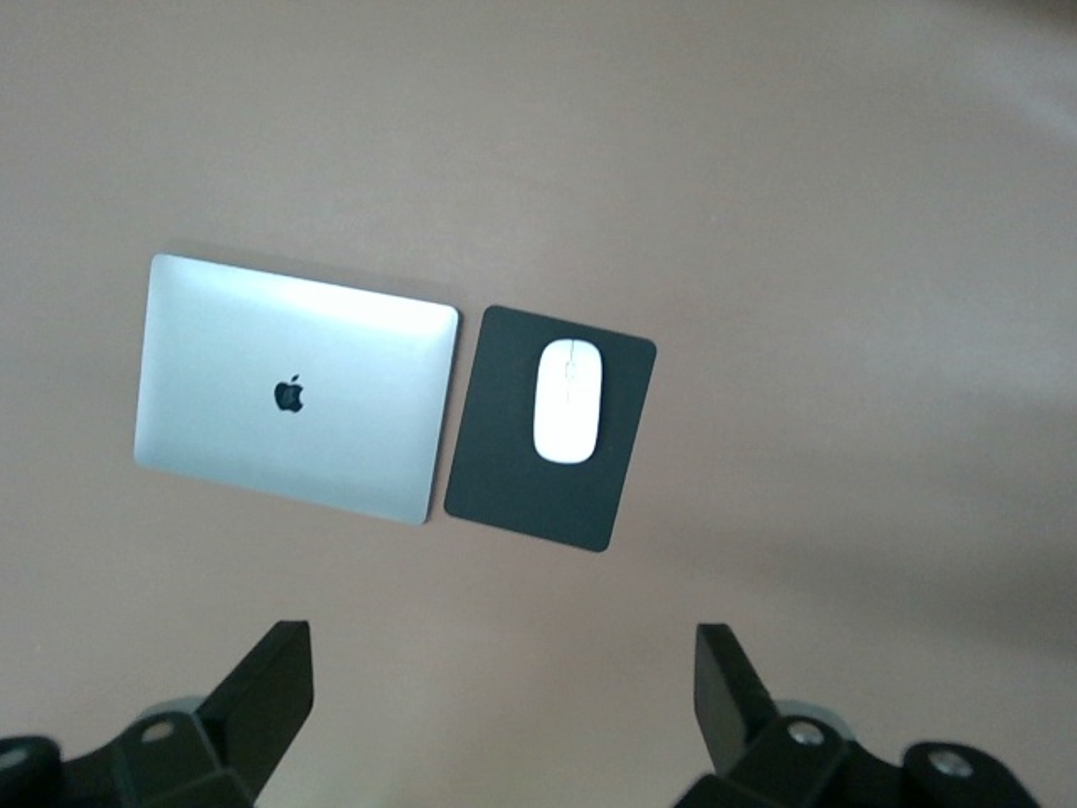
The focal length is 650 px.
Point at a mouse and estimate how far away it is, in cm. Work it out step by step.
Position in the image: (569, 366)
Endpoints: (564, 463), (571, 339)
Size in pixels = sqrt((571 - 564)**2 + (463 - 339)**2) = 124 px
Real size ~ 11.5 cm
Depth = focal length * real size / size in pixels = 650 * 11.5 / 124 = 60.3 cm
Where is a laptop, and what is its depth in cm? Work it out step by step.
Position in the image: (297, 388)
Endpoints: (142, 362), (442, 416)
Size in pixels = sqrt((442 - 142)**2 + (416 - 362)**2) = 305 px
Real size ~ 30.3 cm
Depth = focal length * real size / size in pixels = 650 * 30.3 / 305 = 64.6 cm
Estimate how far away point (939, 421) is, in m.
0.590
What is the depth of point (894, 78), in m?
0.559
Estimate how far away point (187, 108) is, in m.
0.607
